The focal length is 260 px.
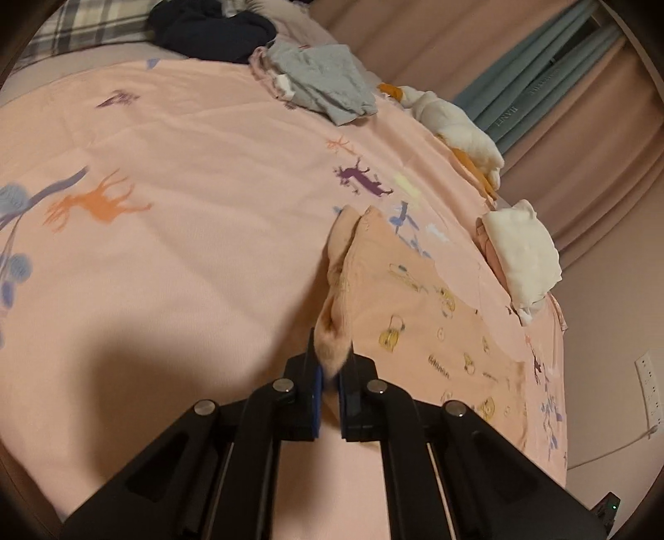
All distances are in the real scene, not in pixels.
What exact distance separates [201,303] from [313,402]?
0.092 meters

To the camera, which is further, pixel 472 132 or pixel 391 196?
pixel 472 132

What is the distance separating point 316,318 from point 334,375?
0.082 metres

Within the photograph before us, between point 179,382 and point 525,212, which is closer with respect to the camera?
point 179,382

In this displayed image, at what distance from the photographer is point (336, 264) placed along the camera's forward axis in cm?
20.8

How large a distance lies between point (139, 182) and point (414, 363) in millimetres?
253

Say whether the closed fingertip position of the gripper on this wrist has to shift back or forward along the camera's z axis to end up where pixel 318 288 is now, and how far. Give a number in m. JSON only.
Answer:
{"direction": "forward", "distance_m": 0.062}

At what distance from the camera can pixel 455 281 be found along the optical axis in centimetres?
36.8

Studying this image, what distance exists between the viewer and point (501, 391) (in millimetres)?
253

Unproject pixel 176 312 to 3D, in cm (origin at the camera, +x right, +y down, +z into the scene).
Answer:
(-8.4, 2.1, 11.9)

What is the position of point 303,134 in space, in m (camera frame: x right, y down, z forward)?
(-0.042, -0.203, 0.335)

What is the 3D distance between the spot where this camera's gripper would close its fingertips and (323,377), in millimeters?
37

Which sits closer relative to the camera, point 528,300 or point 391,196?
point 391,196

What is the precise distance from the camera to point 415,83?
3.226ft

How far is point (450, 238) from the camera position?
18.10 inches

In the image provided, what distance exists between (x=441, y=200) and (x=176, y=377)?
60.4 cm

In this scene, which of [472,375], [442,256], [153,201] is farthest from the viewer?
[442,256]

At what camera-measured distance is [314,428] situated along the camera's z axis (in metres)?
0.066

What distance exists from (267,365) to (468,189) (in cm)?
64.6

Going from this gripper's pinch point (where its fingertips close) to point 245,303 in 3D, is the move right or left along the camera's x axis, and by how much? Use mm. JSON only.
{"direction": "left", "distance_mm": 52}

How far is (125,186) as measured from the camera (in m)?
0.130

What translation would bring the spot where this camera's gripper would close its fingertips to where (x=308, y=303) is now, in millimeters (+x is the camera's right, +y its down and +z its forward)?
(-16, -14, 48)

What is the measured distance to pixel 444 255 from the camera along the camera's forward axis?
394 millimetres

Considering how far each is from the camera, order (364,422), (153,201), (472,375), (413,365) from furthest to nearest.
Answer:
(472,375) → (413,365) → (153,201) → (364,422)

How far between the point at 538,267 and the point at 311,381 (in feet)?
2.191

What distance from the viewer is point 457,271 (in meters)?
0.396

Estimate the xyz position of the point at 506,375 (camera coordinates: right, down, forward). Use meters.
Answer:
(0.251, 0.147, 0.285)
